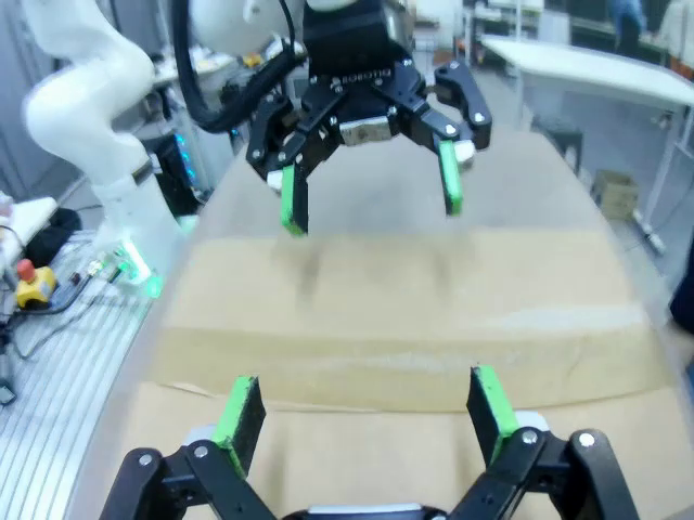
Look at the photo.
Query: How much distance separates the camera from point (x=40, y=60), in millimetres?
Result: 2096
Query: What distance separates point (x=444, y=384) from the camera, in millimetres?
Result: 204
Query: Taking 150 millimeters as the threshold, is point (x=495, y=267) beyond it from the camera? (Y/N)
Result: Y
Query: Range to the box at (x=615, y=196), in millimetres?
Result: 1714
